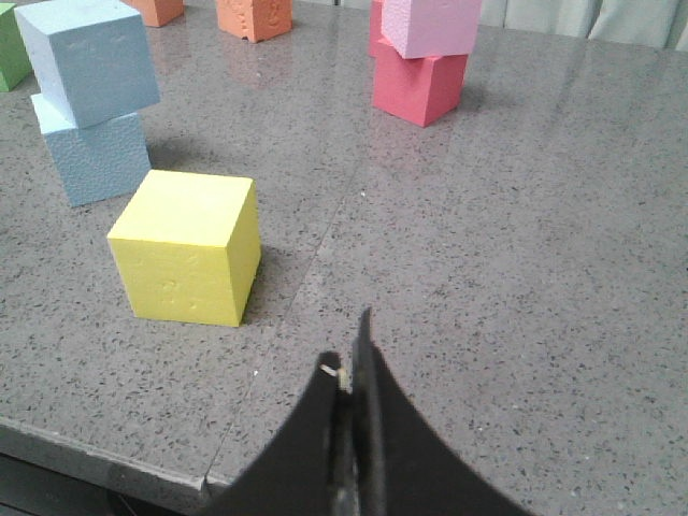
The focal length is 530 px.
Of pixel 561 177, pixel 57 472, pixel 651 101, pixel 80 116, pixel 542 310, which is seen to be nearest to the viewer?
pixel 57 472

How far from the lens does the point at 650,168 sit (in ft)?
1.451

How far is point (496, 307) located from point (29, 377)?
0.850 ft

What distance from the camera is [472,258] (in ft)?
1.154

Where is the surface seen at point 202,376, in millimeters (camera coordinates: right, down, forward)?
(-72, 68, 277)

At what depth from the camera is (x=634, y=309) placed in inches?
12.71

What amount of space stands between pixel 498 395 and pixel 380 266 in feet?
0.358

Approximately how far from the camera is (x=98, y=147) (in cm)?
36.2

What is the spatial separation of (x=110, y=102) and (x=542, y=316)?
0.304 meters

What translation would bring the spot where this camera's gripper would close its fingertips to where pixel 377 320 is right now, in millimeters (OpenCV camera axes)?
(19, 12, 192)

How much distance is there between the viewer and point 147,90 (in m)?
0.363

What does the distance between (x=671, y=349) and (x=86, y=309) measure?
33.4cm

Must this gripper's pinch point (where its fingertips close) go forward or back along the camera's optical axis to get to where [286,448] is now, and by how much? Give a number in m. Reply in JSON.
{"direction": "back", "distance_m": 0.039}

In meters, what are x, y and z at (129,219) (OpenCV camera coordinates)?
(-0.108, -0.013, 0.273)

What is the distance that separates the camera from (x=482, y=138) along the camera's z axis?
470mm

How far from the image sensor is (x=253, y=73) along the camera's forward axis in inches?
21.70

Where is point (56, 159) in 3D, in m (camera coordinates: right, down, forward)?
(-0.187, -0.057, 0.352)

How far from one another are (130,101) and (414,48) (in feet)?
0.737

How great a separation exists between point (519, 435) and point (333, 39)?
0.509 m

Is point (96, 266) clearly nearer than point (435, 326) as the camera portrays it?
No

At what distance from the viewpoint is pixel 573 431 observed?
261 mm

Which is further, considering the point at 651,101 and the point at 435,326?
the point at 651,101

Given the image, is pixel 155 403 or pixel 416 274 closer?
pixel 155 403

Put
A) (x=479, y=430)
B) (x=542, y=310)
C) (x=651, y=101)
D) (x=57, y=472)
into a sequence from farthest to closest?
(x=651, y=101) → (x=542, y=310) → (x=57, y=472) → (x=479, y=430)

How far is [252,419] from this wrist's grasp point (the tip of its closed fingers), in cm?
16.0

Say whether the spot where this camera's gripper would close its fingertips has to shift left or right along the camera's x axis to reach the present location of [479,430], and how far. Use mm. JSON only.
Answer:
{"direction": "right", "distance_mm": 65}

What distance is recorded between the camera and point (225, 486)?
9.37 inches
